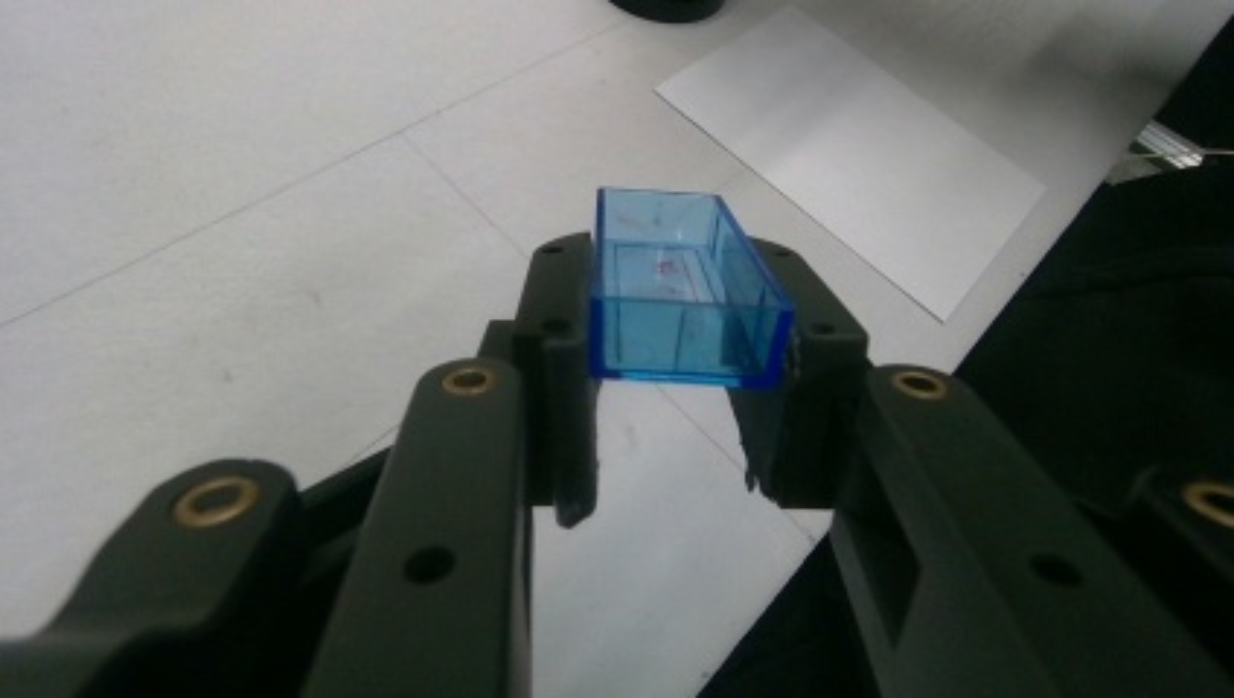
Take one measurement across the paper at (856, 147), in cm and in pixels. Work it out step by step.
Actual size ~ 14.5 cm
Opposite edges: (727, 47), (994, 254)
Apparent size = sqrt((994 - 727)**2 + (254 - 47)**2) = 338 px
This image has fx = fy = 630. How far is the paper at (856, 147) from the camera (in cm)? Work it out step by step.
Depth = focal length * actual size / apparent size = 630 * 14.5 / 338 = 27.0 cm
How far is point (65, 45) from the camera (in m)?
0.219
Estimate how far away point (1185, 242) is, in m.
0.277
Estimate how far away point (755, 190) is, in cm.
24.7
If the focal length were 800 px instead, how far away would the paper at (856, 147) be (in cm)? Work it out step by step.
Depth = focal length * actual size / apparent size = 800 * 14.5 / 338 = 34.3 cm
